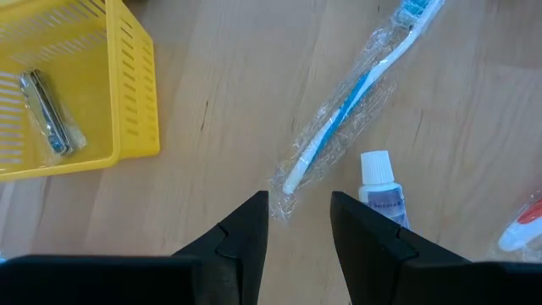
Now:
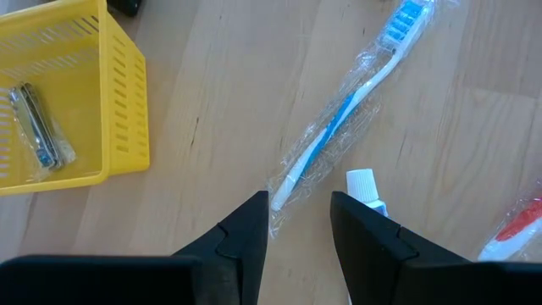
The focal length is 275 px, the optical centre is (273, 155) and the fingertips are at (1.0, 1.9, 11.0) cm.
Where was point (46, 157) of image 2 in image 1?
[57, 143]
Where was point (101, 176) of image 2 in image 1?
[111, 159]
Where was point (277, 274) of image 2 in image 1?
[289, 258]
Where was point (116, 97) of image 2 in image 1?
[125, 80]
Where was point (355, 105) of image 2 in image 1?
[369, 85]
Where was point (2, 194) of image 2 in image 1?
[16, 178]
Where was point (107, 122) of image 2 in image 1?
[117, 106]
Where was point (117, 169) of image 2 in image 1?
[128, 152]
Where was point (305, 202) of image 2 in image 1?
[318, 185]
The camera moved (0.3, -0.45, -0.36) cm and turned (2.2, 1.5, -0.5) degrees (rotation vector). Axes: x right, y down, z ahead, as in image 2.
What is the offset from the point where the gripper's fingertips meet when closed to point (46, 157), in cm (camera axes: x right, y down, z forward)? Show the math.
In image 1: (57, 143)
Lens distortion: small
Without the rotation = (57, 143) rotated by (-2.2, -1.5, 0.5) degrees = (45, 151)
Parallax in y = 151 - 157 = -6 px, too small to triangulate
Depth ≈ 21.1 cm
Right of the camera ≈ -17.7 cm
Down from the camera ≈ 0.2 cm
From the fingertips = (right, down, depth) - fingertips = (-17.7, 0.2, 21.1) - (1.0, 1.9, 11.0) = (-18.7, -1.7, 10.1) cm
Would closing now pinch that exact spot? no
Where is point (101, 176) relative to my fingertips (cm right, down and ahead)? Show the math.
In image 1: (111, 159)
Lens distortion: small
Without the rotation = (111, 159) rotated by (-2.2, -1.5, 0.5) degrees = (101, 168)
Parallax in y = 168 - 176 = -8 px, too small to triangulate
Depth ≈ 14.0 cm
Right of the camera = (x - centre x) * depth / focal length = (101 - 273) * 14.0 / 275 = -8.8 cm
Down from the camera = (y - centre y) * depth / focal length = (176 - 155) * 14.0 / 275 = 1.1 cm
From the fingertips = (right, down, depth) - fingertips = (-8.8, 1.1, 14.0) - (1.0, 1.9, 11.0) = (-9.8, -0.8, 3.0) cm
Would closing now pinch that exact spot? no
